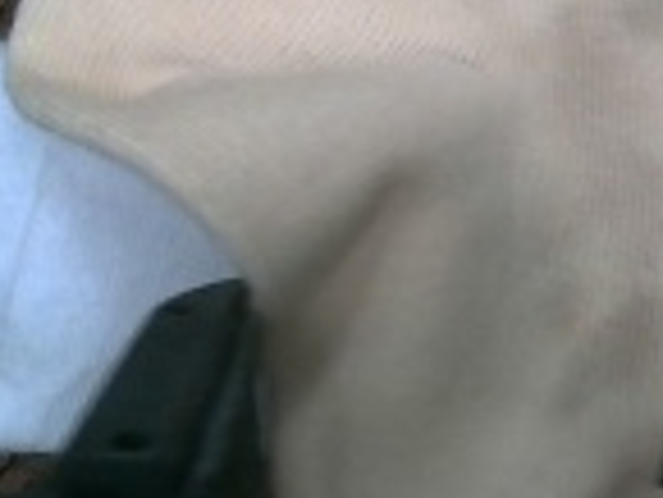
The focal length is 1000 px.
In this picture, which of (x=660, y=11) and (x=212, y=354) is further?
(x=660, y=11)

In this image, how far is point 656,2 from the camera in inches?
4.25

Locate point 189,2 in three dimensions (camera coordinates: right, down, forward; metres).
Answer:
(-0.015, -0.026, 0.107)

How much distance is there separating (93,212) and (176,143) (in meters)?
0.039

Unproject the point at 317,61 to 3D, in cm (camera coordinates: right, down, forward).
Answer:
(-0.1, -1.8, 9.7)

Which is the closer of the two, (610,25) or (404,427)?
(404,427)

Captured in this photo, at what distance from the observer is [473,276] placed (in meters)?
0.087

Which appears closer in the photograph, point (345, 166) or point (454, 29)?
point (345, 166)

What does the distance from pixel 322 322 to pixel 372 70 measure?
22 mm

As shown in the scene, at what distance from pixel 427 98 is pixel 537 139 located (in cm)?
1.5

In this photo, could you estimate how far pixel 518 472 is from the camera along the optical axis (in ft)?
0.302

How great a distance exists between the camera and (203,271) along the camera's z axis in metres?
0.098

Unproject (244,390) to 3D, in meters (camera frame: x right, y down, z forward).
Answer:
(-0.007, 0.012, 0.080)

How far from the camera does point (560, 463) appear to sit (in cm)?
9.4

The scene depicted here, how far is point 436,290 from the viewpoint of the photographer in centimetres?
8.5

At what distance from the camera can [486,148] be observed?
87 millimetres

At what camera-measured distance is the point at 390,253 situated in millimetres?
84

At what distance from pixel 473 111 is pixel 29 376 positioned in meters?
0.063

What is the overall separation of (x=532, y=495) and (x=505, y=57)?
0.046 m

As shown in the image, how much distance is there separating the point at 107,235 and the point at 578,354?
54 mm

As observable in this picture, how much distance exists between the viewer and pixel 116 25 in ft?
0.348
